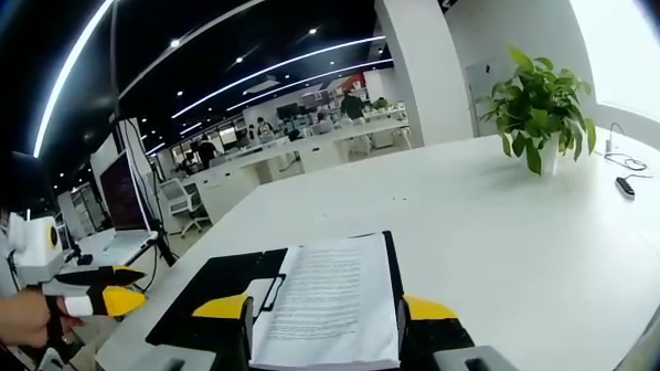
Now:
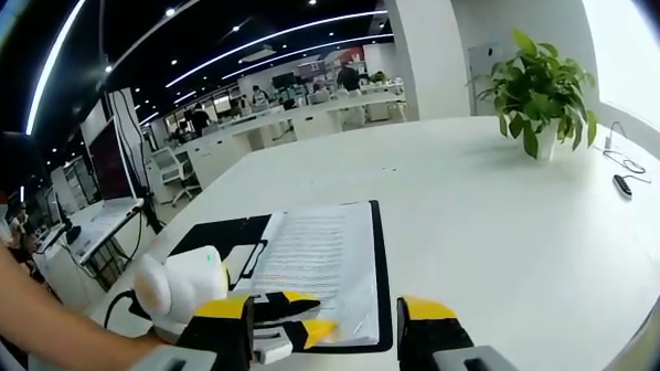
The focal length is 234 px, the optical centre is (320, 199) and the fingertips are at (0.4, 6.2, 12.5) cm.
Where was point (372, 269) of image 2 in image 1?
[390, 297]
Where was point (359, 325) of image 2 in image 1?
[379, 350]
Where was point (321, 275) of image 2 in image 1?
[341, 305]
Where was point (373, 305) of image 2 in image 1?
[393, 331]
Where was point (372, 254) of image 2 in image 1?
[389, 283]
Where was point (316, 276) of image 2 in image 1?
[336, 306]
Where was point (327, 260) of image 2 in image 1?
[345, 290]
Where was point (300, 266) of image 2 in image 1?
[320, 298]
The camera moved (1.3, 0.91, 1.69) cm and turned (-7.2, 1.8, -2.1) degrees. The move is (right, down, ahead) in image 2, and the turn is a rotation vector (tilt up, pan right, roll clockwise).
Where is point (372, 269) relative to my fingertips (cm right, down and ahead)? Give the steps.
Match in image 1: (390, 297)
Lens distortion: small
With the camera's turn undone = (390, 297) rotated by (7.2, -1.8, 2.1) degrees = (376, 266)
Parallax in x = 376 - 372 = 4 px, too small to triangulate
Estimated depth: about 30.4 cm
Right of the camera: about 7.1 cm
Down from the camera: about 9.7 cm
Offset = (right, down, depth) - fingertips = (7.1, 9.7, 30.4) - (0.4, 6.2, 12.5) = (6.7, 3.5, 17.9) cm
Between the fingers? no
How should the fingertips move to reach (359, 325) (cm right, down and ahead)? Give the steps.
Match in image 1: (379, 350)
Lens distortion: too large to triangulate
Estimated depth: about 22.6 cm
Right of the camera: about 4.3 cm
Down from the camera: about 13.8 cm
Offset = (right, down, depth) - fingertips = (4.3, 13.8, 22.6) - (0.4, 6.2, 12.5) = (3.9, 7.6, 10.1) cm
Between the fingers? no
